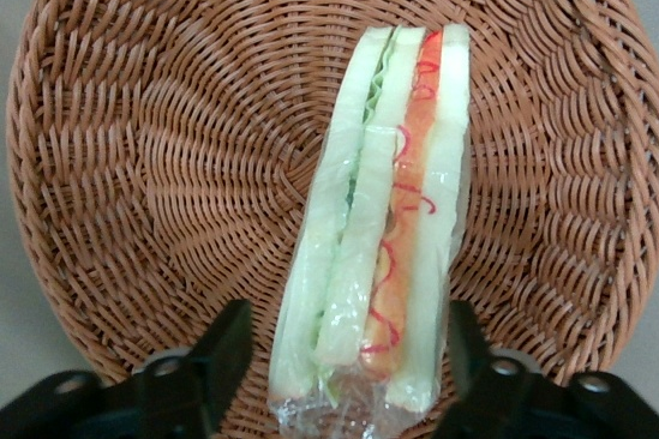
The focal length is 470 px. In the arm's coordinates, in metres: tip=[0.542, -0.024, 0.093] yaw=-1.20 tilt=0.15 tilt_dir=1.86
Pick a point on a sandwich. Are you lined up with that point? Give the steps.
Sandwich: pixel (384, 270)
Going straight down, the gripper lands at: (352, 317)
Offset right in the picture ≈ 0.015 m
Offset up in the picture ≈ 0.025 m
Picture right, in the arm's axes = (cos(yaw), sin(yaw)) = (cos(-1.20), sin(-1.20)) = (0.362, -0.932)
Picture up, in the arm's axes = (-sin(yaw), cos(yaw)) = (0.932, 0.362)
Move = offset right × picture right + offset up × picture up = 0.015 × (0.362, -0.932) + 0.025 × (0.932, 0.362) = (0.029, -0.005) m
Goal = tip + move = (0.542, -0.024) + (0.029, -0.005) = (0.571, -0.029) m
Length of the move = √(0.029² + (-0.005)²) = 0.029 m
Lined up (within 0.02 m)? 0.029 ≥ 0.02, so no
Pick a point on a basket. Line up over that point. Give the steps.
Basket: pixel (156, 139)
Going straight down, the gripper lands at: (352, 317)
Offset right in the picture ≈ -0.126 m
Offset up in the picture ≈ 0.055 m
Picture right, in the arm's axes = (cos(yaw), sin(yaw)) = (cos(-1.20), sin(-1.20)) = (0.362, -0.932)
Picture up, in the arm's axes = (-sin(yaw), cos(yaw)) = (0.932, 0.362)
Move = offset right × picture right + offset up × picture up = -0.126 × (0.362, -0.932) + 0.055 × (0.932, 0.362) = (0.006, 0.137) m
Goal = tip + move = (0.542, -0.024) + (0.006, 0.137) = (0.548, 0.113) m
Length of the move = √(0.006² + 0.137²) = 0.137 m
Already lined up (within 0.02 m)? 0.137 ≥ 0.02, so no
